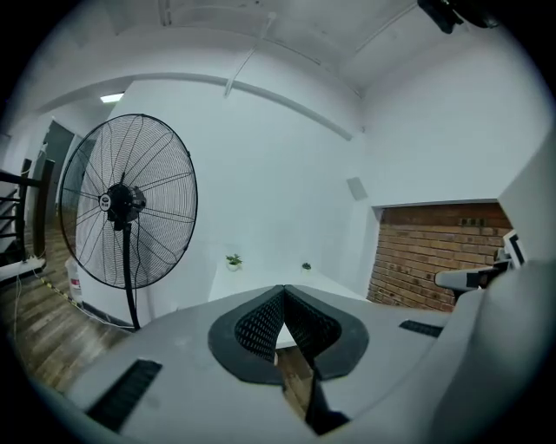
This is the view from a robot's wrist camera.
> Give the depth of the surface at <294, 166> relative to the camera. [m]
Roughly 0.921 m from the viewpoint.
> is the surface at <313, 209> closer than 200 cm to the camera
Yes.
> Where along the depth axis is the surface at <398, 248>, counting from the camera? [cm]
Approximately 85.2 cm.
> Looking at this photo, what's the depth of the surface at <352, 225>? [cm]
About 111.0 cm from the camera.
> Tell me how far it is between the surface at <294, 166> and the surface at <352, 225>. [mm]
I'd say 733 mm.
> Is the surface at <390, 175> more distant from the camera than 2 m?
No.
